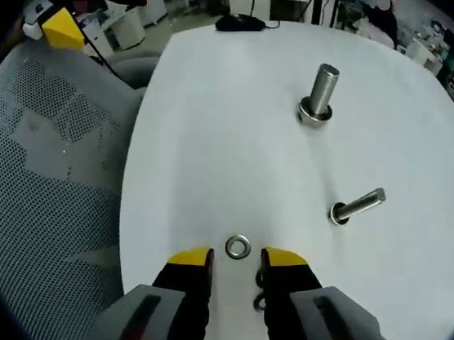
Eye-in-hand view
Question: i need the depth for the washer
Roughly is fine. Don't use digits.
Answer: Five inches

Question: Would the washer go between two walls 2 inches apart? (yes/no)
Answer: Yes

